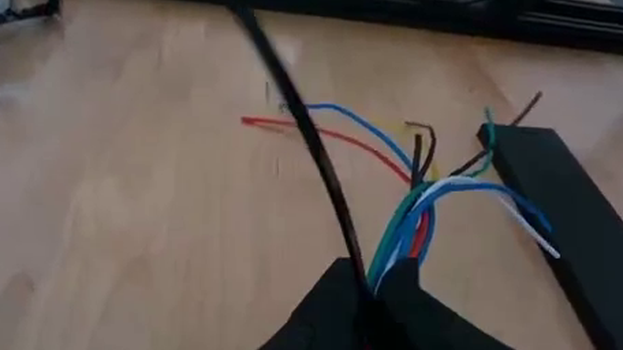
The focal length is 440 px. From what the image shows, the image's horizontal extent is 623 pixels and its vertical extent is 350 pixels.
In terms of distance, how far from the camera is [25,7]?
30.6cm

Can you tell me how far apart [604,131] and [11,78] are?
1.249 ft

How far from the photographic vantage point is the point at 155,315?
16.1 cm

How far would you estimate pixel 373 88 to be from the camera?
30.3 centimetres

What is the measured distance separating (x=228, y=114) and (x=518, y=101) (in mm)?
209

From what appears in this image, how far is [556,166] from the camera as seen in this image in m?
0.254

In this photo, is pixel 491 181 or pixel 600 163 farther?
pixel 600 163

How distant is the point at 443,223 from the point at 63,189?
0.178m

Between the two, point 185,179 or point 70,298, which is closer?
point 70,298

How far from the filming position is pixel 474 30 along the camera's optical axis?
15.44 inches

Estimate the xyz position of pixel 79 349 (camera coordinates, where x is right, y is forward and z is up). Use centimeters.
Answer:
(-7.9, 14.8, -5.9)

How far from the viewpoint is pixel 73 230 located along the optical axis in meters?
0.184

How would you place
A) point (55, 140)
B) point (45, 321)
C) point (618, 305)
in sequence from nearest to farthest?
1. point (45, 321)
2. point (618, 305)
3. point (55, 140)

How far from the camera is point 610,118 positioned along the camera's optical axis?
0.326 metres

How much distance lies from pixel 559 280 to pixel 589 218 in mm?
46

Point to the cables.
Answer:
(429, 197)

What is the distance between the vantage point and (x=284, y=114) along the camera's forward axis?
26.6cm

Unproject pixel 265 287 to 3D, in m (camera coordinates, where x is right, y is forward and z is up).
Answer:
(-0.018, 0.176, -0.045)
